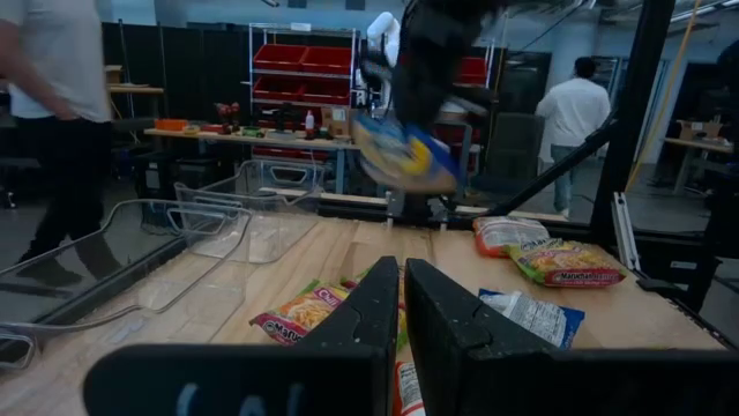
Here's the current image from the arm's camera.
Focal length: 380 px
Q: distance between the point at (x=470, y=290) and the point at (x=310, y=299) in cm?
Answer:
25.1 centimeters
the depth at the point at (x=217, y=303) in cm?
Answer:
45.4 centimeters
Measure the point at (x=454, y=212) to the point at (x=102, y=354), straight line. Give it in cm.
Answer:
65.0 centimeters
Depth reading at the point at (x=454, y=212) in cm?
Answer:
81.6 centimeters
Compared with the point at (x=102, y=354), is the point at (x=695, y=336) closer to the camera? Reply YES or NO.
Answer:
NO
